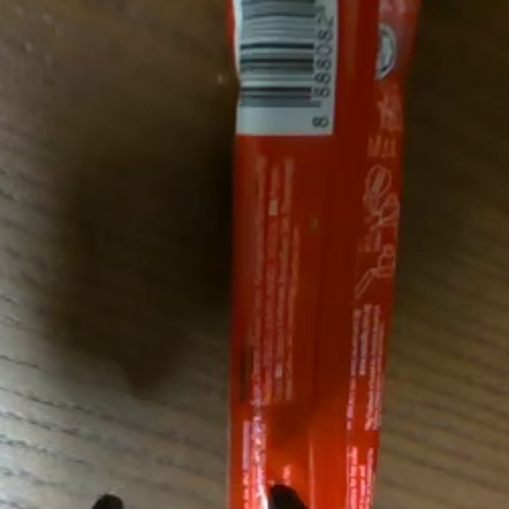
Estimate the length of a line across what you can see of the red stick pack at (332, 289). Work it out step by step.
Physical size ≈ 2.7 cm
Opposite edges: (233, 288), (391, 290)
Apparent size = √((391 − 233)² + (290 − 288)²) = 158 px
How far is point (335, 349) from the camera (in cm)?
10.8
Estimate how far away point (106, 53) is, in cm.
10.1
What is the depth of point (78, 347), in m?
0.113
